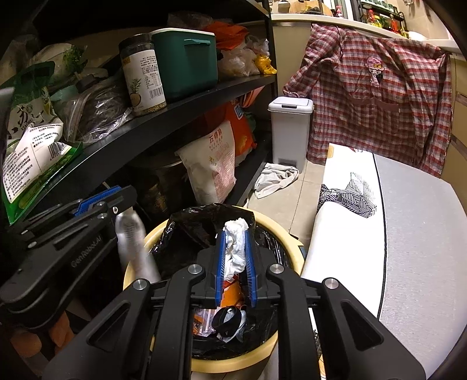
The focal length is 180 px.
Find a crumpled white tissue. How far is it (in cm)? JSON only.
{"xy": [236, 248], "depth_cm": 11.5}
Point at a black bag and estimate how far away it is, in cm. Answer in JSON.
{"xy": [201, 225], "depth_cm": 32.4}
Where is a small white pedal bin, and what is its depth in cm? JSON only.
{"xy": [288, 131], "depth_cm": 75.3}
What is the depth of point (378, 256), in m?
0.181
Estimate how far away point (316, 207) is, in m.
0.690
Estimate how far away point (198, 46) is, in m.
0.304
